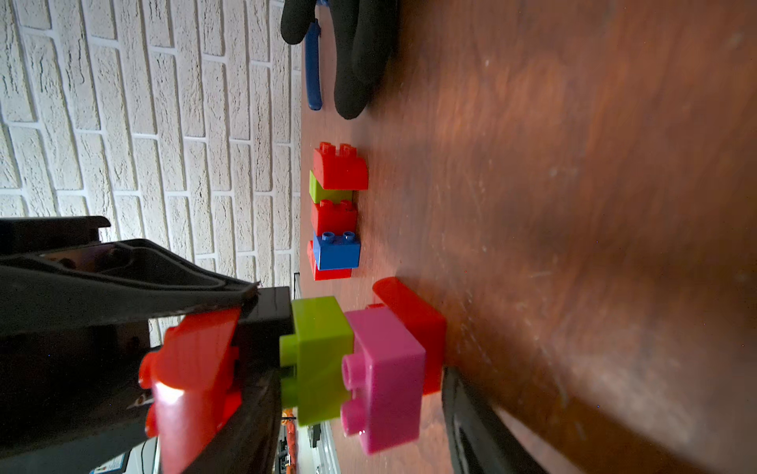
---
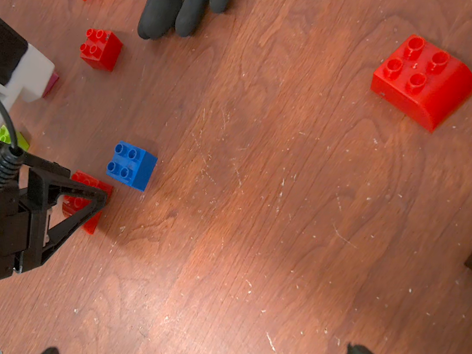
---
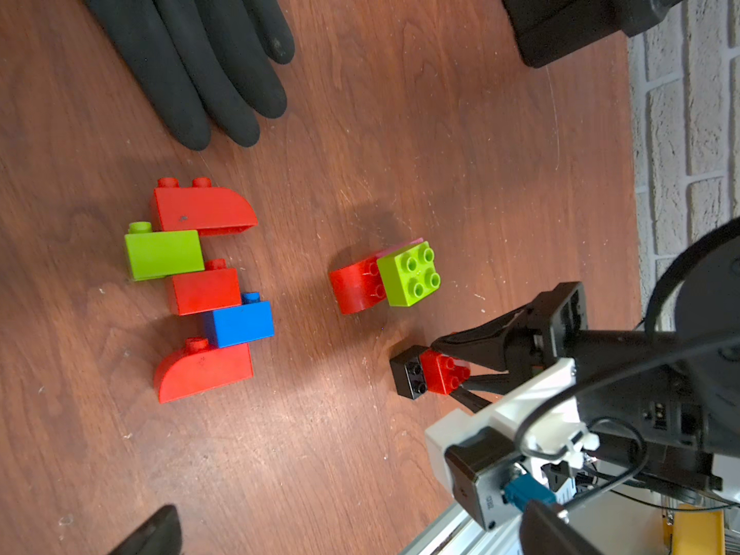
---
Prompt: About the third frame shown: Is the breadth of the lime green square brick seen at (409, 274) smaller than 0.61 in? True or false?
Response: False

